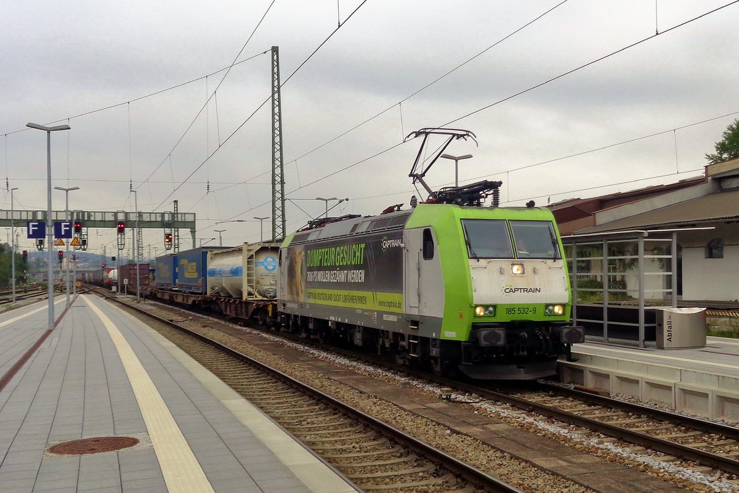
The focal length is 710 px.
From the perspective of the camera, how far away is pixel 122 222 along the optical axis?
131ft

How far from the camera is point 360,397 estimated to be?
11.8 m

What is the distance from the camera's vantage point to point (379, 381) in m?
13.5

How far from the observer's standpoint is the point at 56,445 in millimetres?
7609

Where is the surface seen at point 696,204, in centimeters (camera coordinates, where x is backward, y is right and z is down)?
(-2759, 1278, -163)

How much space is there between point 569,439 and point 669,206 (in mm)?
23166

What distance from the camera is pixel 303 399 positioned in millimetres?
11641

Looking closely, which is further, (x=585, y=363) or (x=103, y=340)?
(x=103, y=340)

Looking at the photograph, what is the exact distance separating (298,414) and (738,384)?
6125 mm

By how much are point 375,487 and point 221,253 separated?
89.7 ft

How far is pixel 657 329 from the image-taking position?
15.1 metres

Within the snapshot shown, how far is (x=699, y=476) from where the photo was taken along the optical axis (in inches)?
272

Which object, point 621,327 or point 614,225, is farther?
point 614,225

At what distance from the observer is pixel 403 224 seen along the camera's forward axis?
13.8 metres

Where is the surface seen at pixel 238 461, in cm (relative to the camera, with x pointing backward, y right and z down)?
(-682, -127, 208)

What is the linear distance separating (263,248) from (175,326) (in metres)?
4.67

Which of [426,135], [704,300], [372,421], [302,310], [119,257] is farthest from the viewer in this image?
[119,257]

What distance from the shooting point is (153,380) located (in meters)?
12.4

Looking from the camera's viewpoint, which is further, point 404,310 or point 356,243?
point 356,243

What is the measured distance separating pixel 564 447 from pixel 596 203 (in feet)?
121

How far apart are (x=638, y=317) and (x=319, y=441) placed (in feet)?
31.1

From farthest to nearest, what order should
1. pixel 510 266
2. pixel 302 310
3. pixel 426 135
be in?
pixel 302 310 → pixel 426 135 → pixel 510 266

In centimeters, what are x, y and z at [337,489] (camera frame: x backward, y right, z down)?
(-592, -27, 204)
